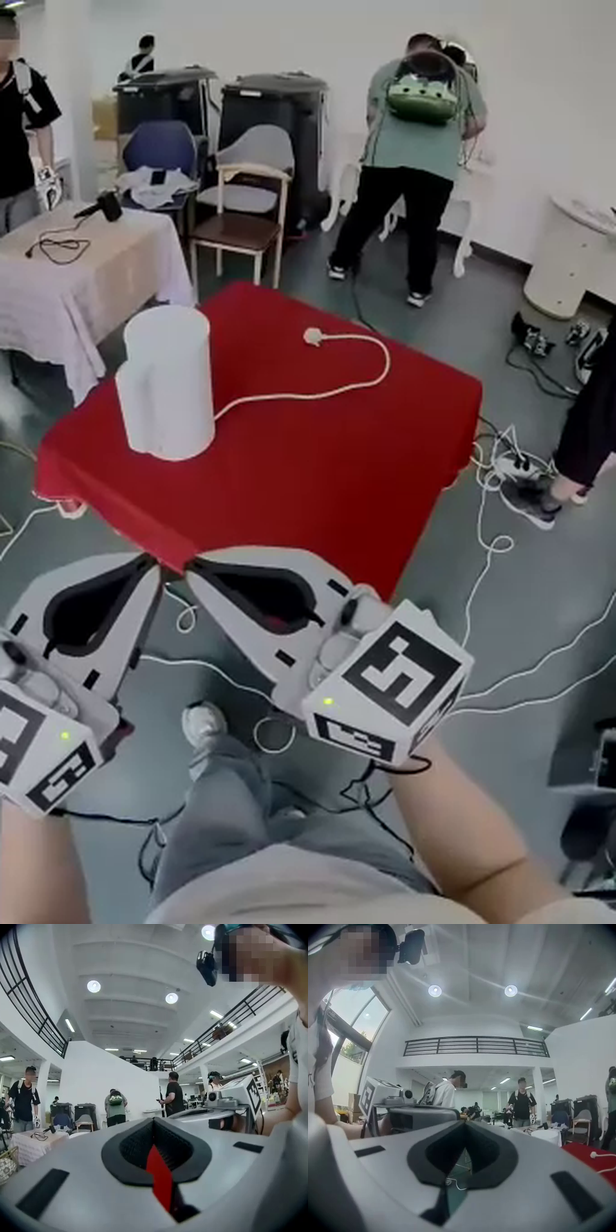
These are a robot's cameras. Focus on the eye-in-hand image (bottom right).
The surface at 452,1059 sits 306.7cm from the camera.
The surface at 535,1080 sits 260.2cm from the camera.
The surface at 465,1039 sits 338.8cm from the camera.
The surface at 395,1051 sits 312.2cm from the camera.
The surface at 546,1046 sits 273.5cm from the camera.
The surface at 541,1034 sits 321.4cm from the camera.
